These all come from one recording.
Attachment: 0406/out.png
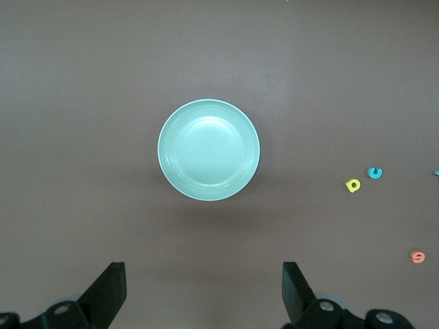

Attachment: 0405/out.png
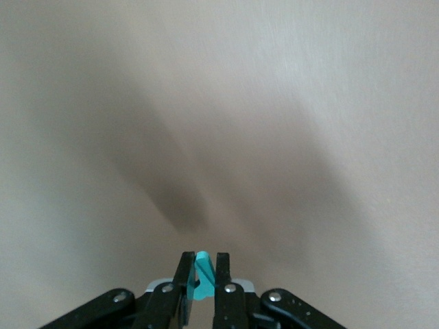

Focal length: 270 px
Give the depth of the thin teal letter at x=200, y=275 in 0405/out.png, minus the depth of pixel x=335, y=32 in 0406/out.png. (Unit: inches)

-14.0 in.

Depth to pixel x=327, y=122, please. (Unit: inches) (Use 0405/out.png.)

6.3 in.

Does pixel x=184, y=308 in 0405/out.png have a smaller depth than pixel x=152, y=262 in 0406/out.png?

Yes.

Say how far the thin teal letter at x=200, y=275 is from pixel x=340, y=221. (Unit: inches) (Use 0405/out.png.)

3.8 in.

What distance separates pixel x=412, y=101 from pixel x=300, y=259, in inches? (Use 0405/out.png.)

4.7 in.

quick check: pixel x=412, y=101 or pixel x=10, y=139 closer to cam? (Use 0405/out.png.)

Pixel x=412, y=101.

